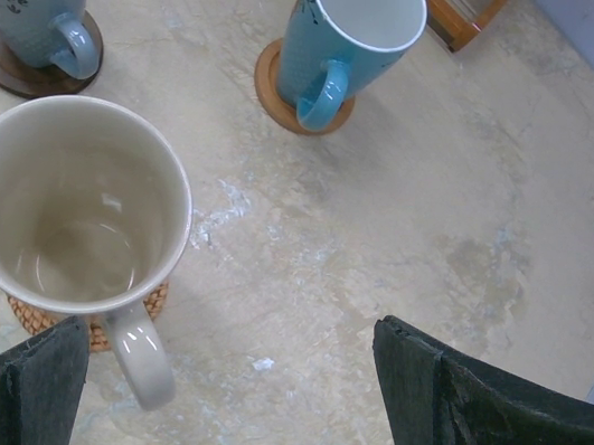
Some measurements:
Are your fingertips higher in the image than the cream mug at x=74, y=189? no
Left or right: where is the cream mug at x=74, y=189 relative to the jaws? left
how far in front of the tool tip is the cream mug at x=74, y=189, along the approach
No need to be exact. 12cm
